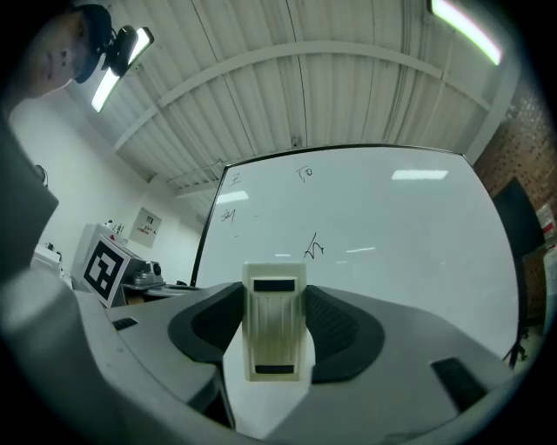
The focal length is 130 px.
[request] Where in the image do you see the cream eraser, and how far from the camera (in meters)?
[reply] (275, 331), 0.08 meters
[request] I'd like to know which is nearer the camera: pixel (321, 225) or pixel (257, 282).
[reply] pixel (257, 282)
